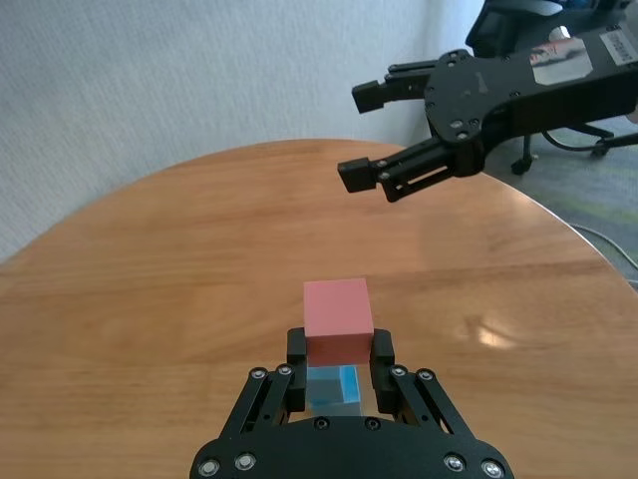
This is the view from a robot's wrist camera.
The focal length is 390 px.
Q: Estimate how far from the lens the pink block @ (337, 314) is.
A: About 17.7 cm.
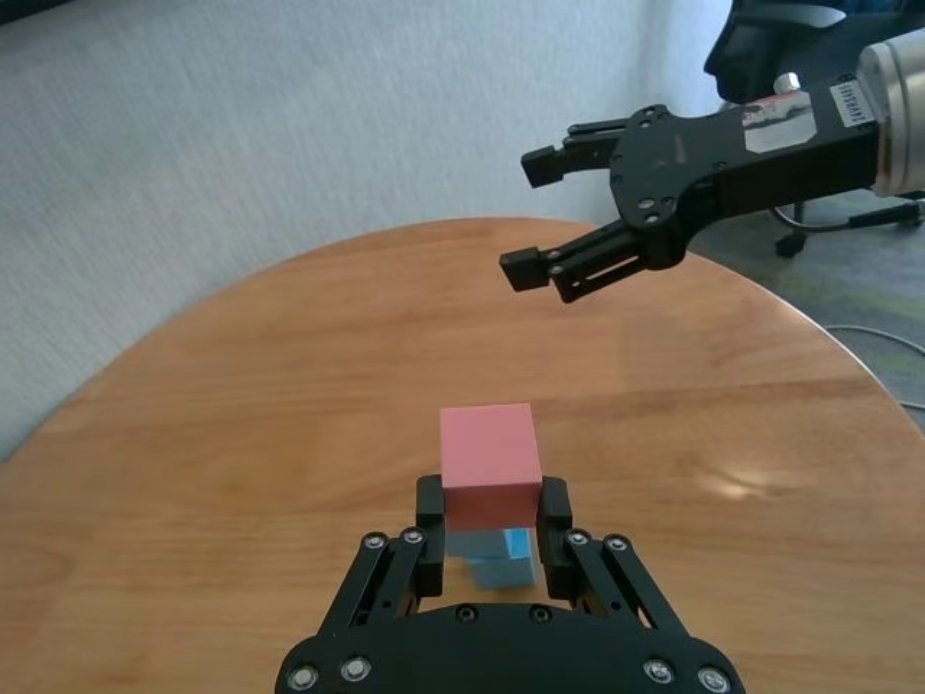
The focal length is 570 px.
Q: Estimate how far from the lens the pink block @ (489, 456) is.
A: About 17.7 cm.
